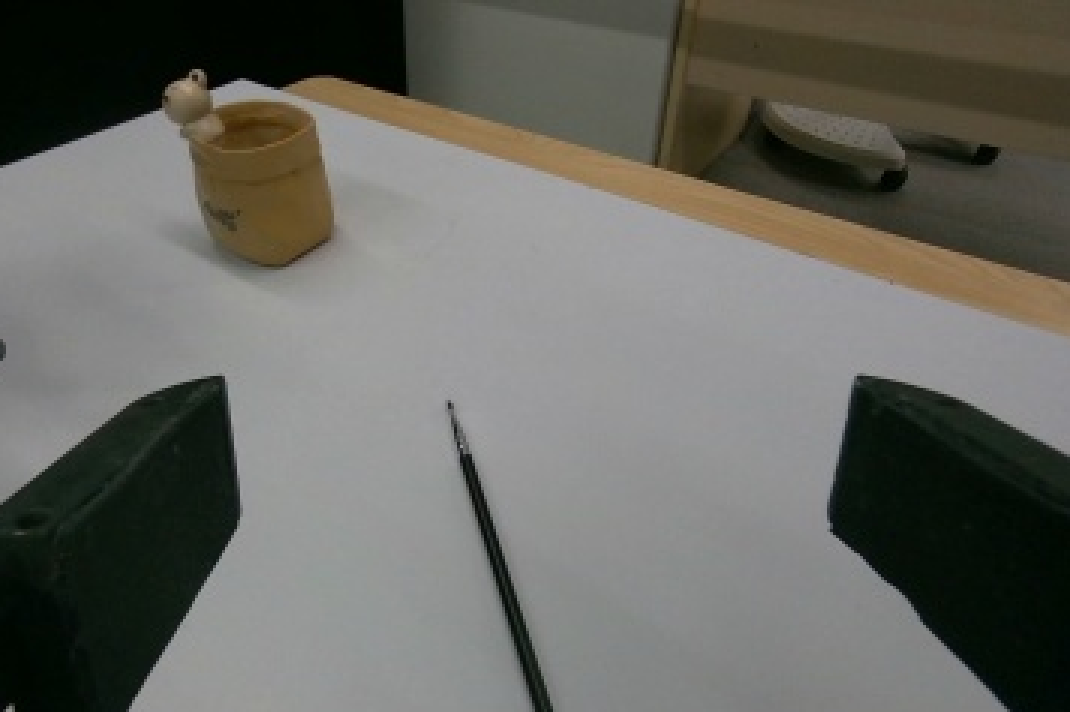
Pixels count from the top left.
- gripper aperture needed for the small tan pot?
- 7.6 cm.
- What does the small tan pot measure lengthwise?
- 10.9 cm.
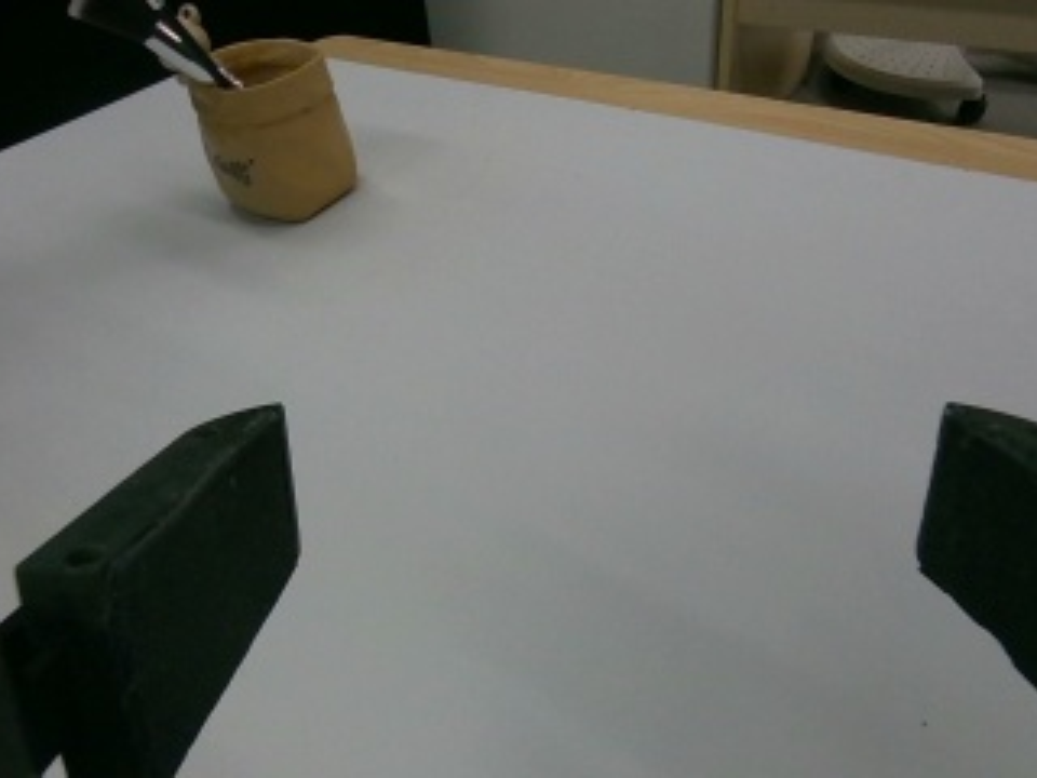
- gripper aperture needed for the cup?
- 7.6 cm.
